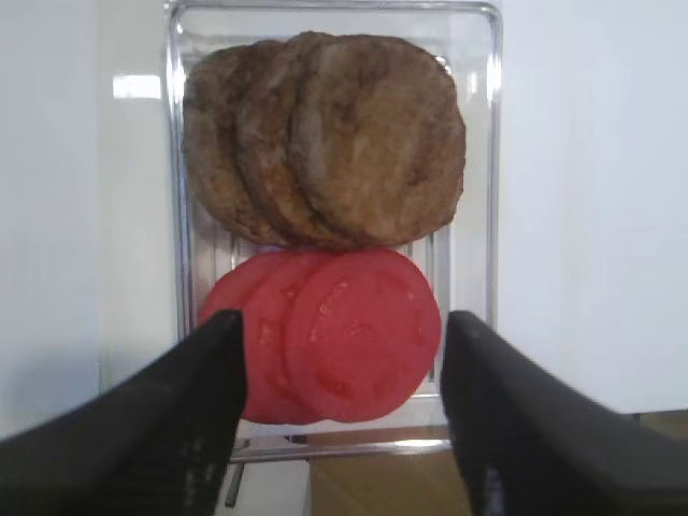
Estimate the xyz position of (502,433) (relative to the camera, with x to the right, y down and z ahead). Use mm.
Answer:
(24, 30, 83)

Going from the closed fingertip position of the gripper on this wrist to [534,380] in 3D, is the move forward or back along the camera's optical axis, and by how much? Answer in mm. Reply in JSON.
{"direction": "back", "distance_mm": 37}

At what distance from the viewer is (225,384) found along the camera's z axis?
104 mm

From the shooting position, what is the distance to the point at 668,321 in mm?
286

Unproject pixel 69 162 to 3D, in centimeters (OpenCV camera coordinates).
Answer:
(-13.2, -3.7, 25.1)

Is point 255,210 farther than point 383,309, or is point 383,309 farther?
point 383,309

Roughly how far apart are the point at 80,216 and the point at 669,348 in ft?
1.024

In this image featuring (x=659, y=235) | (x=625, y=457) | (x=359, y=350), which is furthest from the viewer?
(x=659, y=235)

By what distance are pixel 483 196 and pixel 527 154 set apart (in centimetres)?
3.2

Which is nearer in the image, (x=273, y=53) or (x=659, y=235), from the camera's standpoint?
(x=273, y=53)

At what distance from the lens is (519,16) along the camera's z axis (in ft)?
0.872

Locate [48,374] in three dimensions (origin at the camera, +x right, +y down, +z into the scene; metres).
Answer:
(-0.145, 0.064, 0.257)

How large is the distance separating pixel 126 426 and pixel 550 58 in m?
0.267

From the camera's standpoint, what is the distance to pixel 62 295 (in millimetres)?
255

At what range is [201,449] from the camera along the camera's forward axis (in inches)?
3.58

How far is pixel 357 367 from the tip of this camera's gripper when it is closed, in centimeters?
12.6

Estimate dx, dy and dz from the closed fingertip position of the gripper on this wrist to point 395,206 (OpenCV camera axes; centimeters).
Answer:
(2.1, -4.0, 10.1)

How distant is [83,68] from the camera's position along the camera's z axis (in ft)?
0.813

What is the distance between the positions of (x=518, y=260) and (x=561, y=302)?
0.033 m

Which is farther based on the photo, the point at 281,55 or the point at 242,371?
the point at 281,55

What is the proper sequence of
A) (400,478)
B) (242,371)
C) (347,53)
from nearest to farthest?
(242,371) → (347,53) → (400,478)

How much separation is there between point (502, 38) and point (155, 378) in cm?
24.2

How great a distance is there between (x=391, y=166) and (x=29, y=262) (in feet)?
0.584

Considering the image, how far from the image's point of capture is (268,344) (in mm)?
229

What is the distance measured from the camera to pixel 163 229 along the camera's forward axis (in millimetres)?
257

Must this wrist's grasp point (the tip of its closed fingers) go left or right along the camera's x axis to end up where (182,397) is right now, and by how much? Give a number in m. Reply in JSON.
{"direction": "left", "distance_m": 0.025}

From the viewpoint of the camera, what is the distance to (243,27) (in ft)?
0.709
